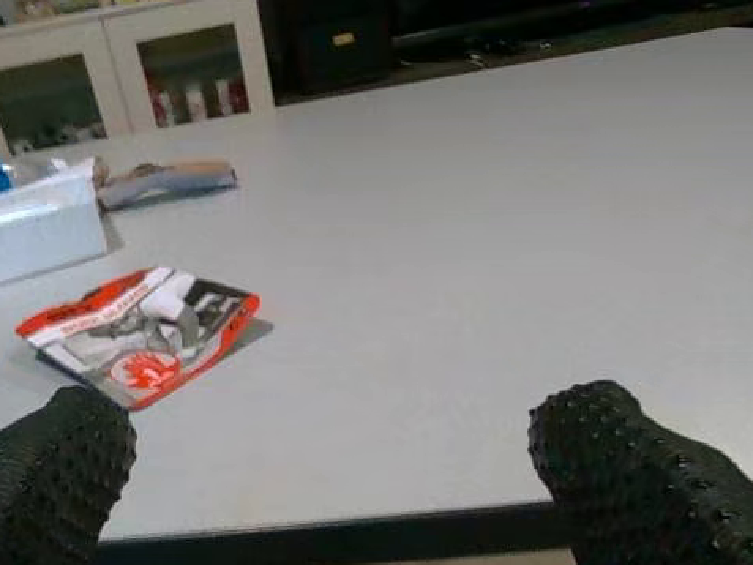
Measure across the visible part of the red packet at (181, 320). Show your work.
Physical span ~ 7.8 cm
Edges: (65, 372), (247, 291)
Apparent span = sqrt((247 - 65)**2 + (372 - 291)**2) = 199 px
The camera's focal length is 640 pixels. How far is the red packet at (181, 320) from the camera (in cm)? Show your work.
Depth = focal length * physical span / apparent span = 640 * 7.8 / 199 = 25.1 cm
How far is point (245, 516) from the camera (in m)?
0.175
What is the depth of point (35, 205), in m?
0.373
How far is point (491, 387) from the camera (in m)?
0.207
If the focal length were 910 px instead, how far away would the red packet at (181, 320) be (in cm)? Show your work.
Depth = focal length * physical span / apparent span = 910 * 7.8 / 199 = 35.7 cm
